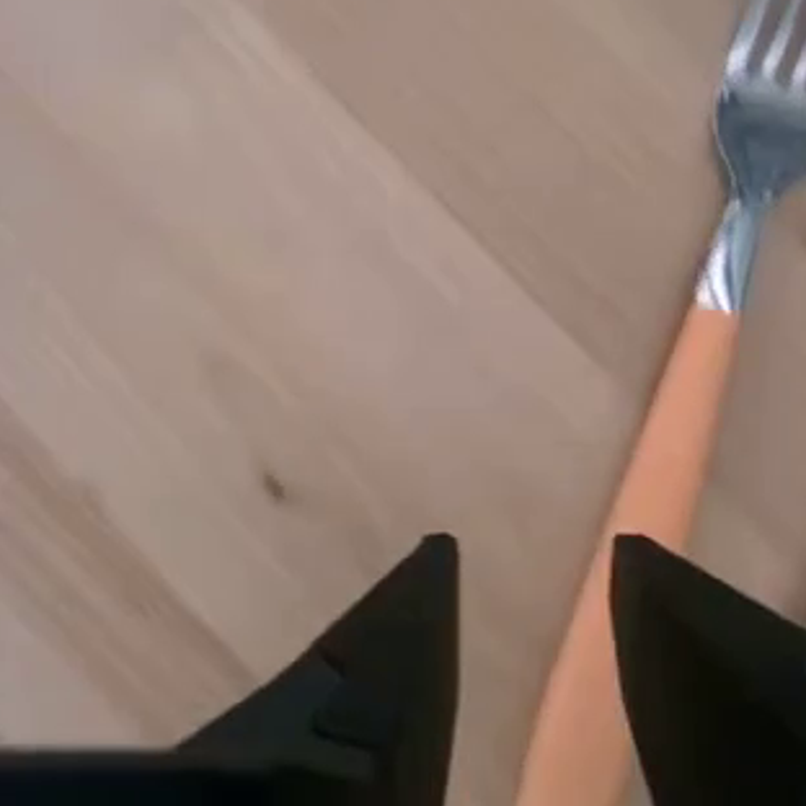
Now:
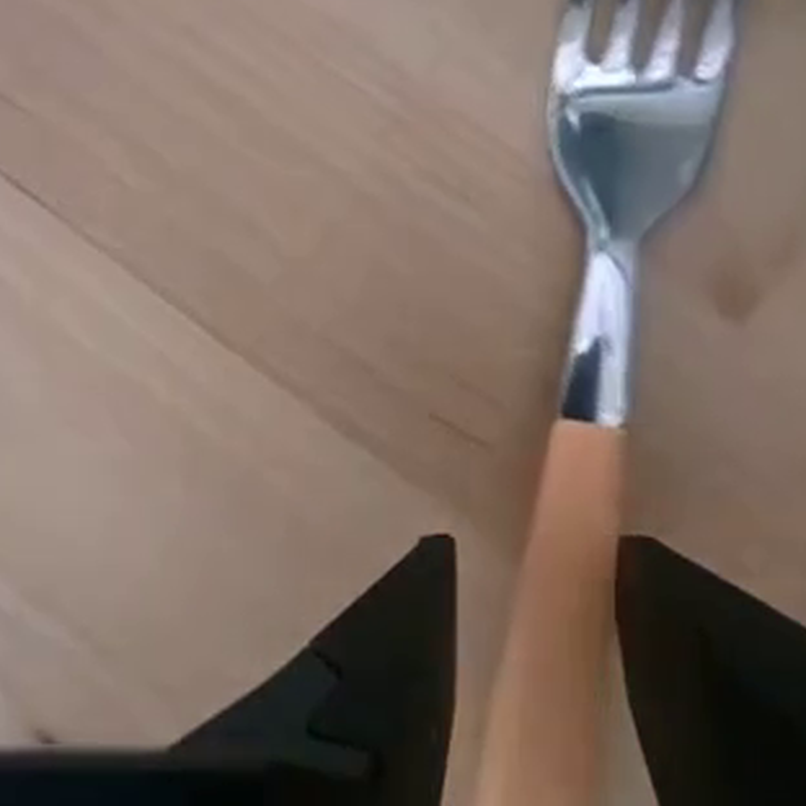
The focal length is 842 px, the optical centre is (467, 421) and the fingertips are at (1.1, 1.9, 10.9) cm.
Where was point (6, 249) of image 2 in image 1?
[324, 139]
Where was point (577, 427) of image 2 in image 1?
[705, 311]
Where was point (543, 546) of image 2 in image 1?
[668, 398]
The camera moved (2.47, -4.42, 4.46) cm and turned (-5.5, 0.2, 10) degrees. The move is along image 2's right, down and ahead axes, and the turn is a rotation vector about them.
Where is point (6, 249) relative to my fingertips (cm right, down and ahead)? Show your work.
Match in image 1: (324, 139)
Lens distortion: small
Corrected for the turn = (324, 139) rotated by (5.5, -0.2, -10) degrees = (260, 77)
Parallax in x = 260 - 6 = 254 px
Pixels from centre = 260 - 467 = -207 px
Depth = (focal length · move right - pixels from centre · move ahead) / parallax = (842 · 2.47 - (-207) · 4.46) / 254 = (2079.74 - (-923.22)) / 254 = 3002.96 / 254 = 11.8 cm
Right of the camera = (x - centre x) · depth / focal length = (6 - 467) · 11.8 / 842 = -6.5 cm
Down from the camera = (y - centre y) · depth / focal length = (249 - 421) · 11.8 / 842 = -2.4 cm
From the fingertips = (right, down, depth) - fingertips = (-6.5, -2.4, 11.8) - (1.1, 1.9, 10.9) = (-7.6, -4.3, 0.9) cm
Is that point where the fingertips would close? no
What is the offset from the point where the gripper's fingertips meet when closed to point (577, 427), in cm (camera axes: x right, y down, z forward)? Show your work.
Match in image 1: (705, 311)
Lens distortion: small
Corrected for the turn = (705, 311) rotated by (5.5, -0.2, -10) degrees = (676, 188)
Parallax in y = 188 - 427 = -239 px
Pixels from centre = 188 - 421 = -233 px
Depth = (focal length · move down - pixels from centre · move ahead) / parallax = (842 · (-4.42) - (-233) · 4.46) / (-239) = (-3721.64 - (-1039.18)) / (-239) = -2682.46 / (-239) = 11.2 cm
Right of the camera = (x - centre x) · depth / focal length = (577 - 467) · 11.2 / 842 = 1.5 cm
Down from the camera = (y - centre y) · depth / focal length = (427 - 421) · 11.2 / 842 = 0.1 cm
From the fingertips = (right, down, depth) - fingertips = (1.5, 0.1, 11.2) - (1.1, 1.9, 10.9) = (0.4, -1.8, 0.3) cm
Is that point where the fingertips would close? maybe
